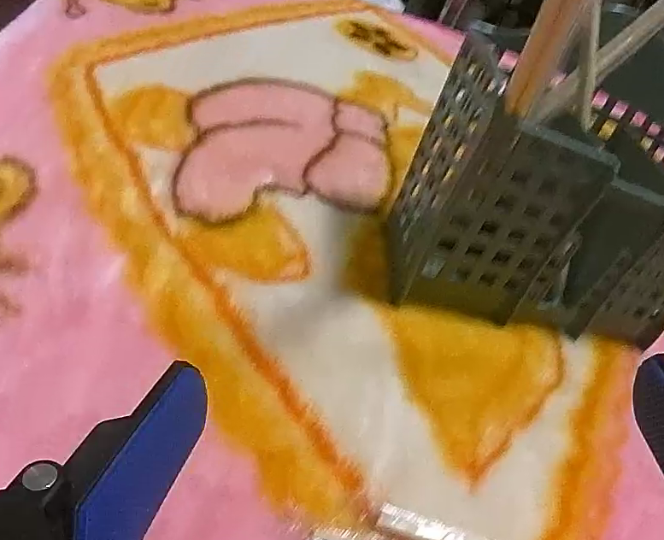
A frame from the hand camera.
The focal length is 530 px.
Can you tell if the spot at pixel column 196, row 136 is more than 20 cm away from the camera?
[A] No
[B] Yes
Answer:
[B] Yes
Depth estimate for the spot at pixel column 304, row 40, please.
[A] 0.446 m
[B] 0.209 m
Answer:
[A] 0.446 m
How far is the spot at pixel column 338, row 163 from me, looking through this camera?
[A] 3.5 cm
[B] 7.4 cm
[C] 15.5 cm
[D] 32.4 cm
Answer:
[D] 32.4 cm
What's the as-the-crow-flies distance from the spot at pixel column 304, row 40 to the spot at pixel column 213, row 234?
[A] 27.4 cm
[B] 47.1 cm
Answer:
[A] 27.4 cm
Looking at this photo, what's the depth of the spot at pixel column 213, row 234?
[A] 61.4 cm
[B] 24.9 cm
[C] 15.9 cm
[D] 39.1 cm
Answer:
[B] 24.9 cm
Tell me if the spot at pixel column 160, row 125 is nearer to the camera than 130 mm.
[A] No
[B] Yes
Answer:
[A] No
